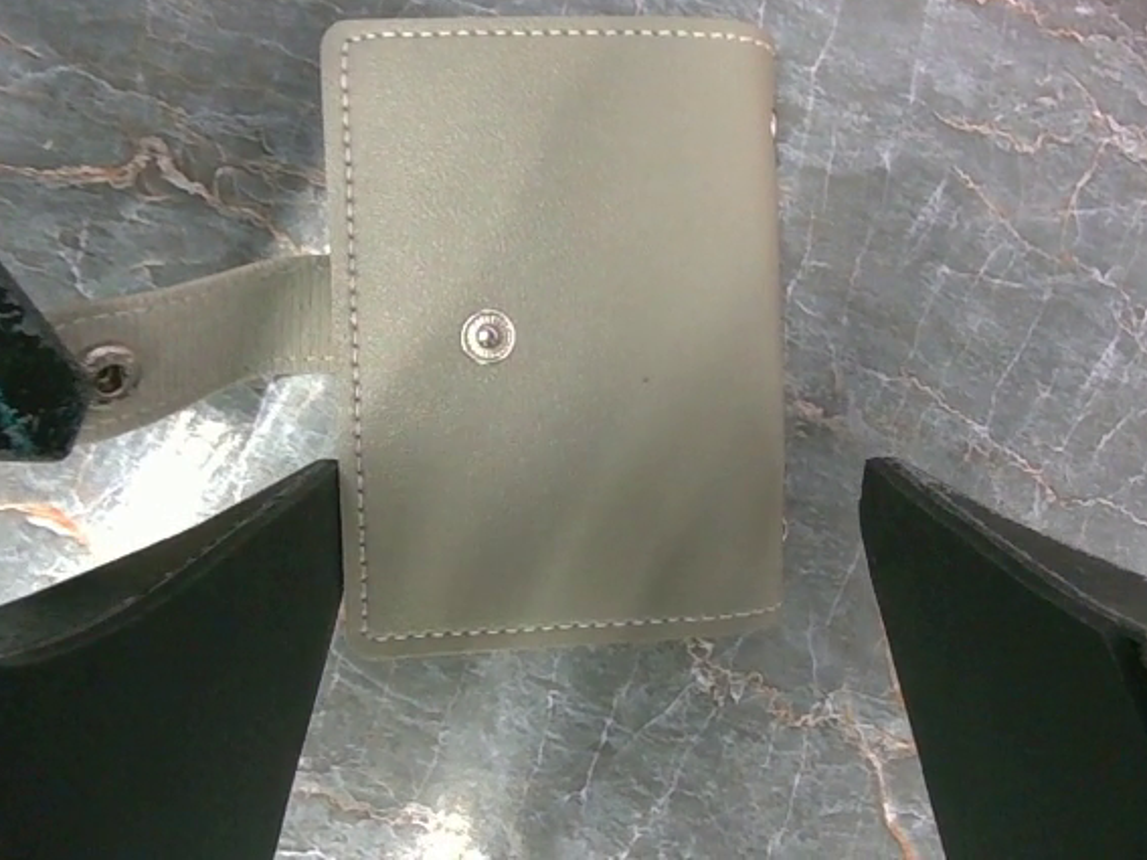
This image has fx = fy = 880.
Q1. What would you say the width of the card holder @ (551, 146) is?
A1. approximately 3.0 in

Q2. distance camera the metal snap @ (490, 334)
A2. approximately 5.7 in

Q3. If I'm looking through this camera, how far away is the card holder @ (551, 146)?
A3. approximately 5.7 in

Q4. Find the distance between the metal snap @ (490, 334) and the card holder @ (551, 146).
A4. approximately 1.3 in

